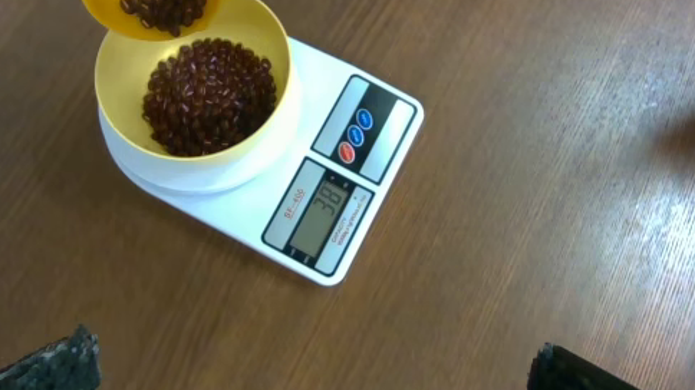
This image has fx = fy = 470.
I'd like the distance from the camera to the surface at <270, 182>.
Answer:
About 32.3 cm
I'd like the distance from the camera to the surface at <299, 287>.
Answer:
About 32.8 cm
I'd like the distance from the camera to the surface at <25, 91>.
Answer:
About 36.2 cm
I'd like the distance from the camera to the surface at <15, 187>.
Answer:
About 34.0 cm
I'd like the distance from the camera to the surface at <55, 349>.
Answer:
About 8.1 cm
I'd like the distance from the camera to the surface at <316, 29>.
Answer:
About 38.3 cm
